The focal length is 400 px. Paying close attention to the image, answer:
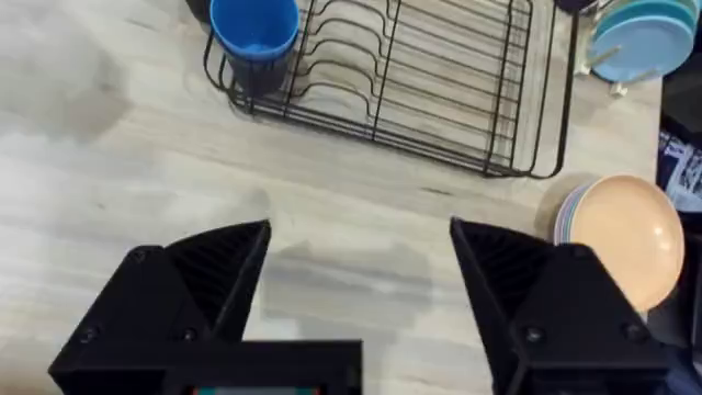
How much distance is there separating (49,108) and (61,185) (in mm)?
86

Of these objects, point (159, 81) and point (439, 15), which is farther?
point (439, 15)

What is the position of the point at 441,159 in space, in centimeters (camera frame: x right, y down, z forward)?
(11.1, -4.1, 51.8)

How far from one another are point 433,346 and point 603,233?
28.0cm

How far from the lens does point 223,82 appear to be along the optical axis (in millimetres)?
472

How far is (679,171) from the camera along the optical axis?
163.9 cm

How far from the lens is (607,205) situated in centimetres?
54.7

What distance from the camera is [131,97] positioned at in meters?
0.451

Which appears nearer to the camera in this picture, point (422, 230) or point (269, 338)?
point (269, 338)

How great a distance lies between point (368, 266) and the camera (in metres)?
0.486

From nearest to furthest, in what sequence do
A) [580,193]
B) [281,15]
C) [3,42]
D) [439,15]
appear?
[281,15], [3,42], [580,193], [439,15]

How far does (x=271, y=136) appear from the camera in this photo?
48.1cm

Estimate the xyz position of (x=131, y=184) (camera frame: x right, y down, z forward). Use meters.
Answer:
(-0.246, -0.007, 0.438)

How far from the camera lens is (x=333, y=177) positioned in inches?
19.36

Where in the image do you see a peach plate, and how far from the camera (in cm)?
(619,236), 54.7 cm

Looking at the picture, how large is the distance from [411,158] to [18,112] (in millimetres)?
442

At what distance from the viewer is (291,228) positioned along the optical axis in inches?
18.57

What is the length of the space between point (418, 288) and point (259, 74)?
0.309 m
